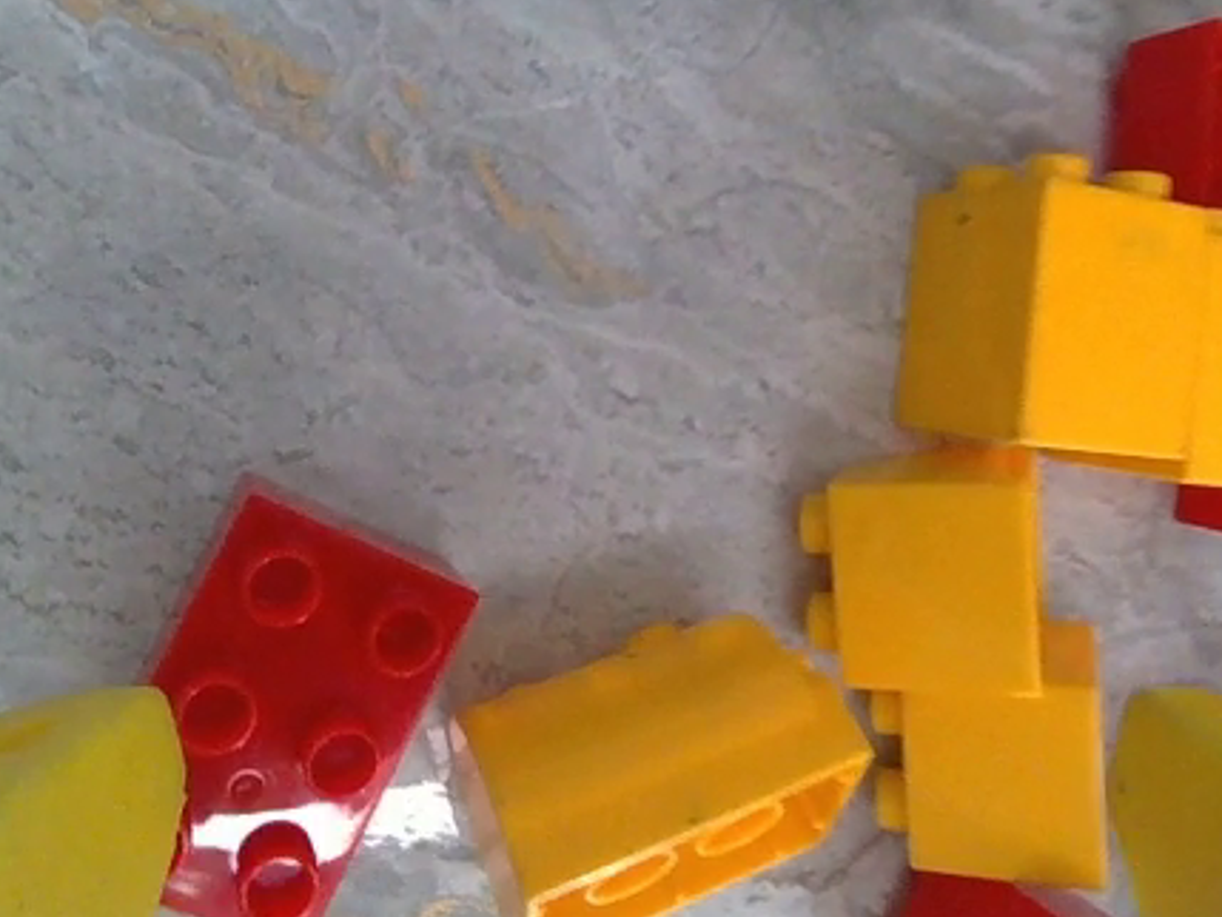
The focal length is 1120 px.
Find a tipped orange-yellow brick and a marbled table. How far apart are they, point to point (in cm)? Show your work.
Tipped orange-yellow brick: pixel (667, 787), depth ≈ 13.7 cm
Marbled table: pixel (132, 217), depth ≈ 14.4 cm
Gap across the image ≈ 9.9 cm
Depth gap = 14.4 - 13.7 = 0.7 cm
Distance = sqrt(gap across the image^2 + depth gap^2) = sqrt(9.9^2 + 0.7^2) = 9.9 cm
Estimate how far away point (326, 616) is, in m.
0.135
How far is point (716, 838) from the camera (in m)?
0.151
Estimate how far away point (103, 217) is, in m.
0.143
